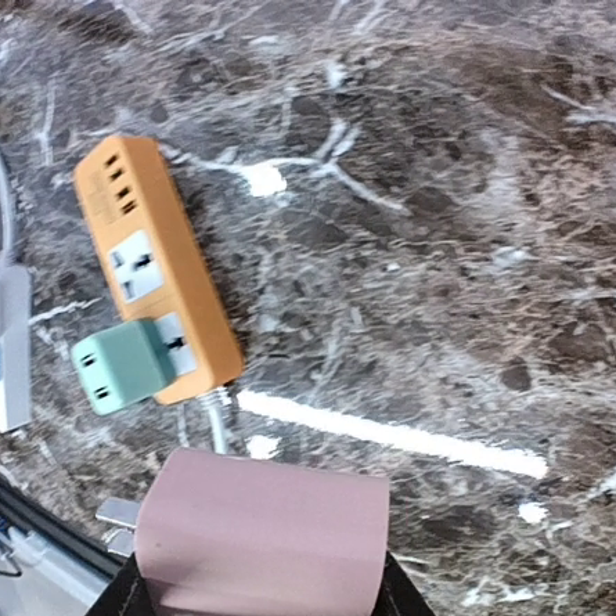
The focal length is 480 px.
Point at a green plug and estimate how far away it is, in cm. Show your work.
Pixel: (123, 363)
Opposite edges: (108, 329), (139, 399)
Apparent span = √((139 - 108)² + (399 - 329)²) = 77 px
Real span ≈ 3.9 cm
Depth = focal length · real span / apparent span = 480 · 3.9 / 77 = 24.3 cm
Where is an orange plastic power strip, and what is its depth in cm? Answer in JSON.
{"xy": [157, 276], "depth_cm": 25.4}
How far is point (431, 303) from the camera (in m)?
0.214
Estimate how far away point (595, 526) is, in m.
0.189
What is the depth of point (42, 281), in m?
0.362
